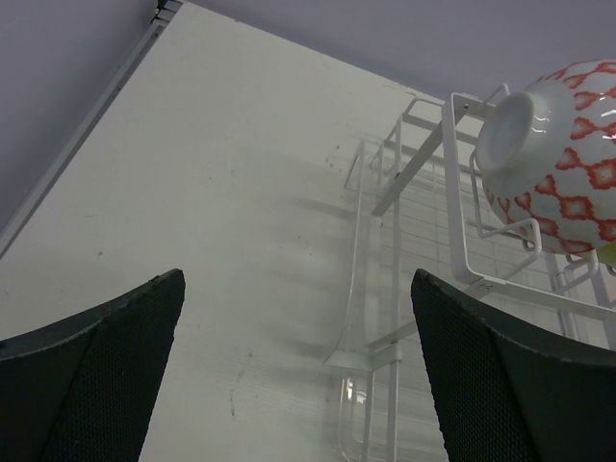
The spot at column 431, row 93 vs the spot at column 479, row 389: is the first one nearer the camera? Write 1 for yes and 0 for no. 0
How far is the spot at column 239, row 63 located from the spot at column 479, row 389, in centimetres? roughly 61.3 centimeters
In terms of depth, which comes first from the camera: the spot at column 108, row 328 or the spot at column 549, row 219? the spot at column 108, row 328
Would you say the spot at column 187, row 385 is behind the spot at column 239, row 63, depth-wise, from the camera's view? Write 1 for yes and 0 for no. 0
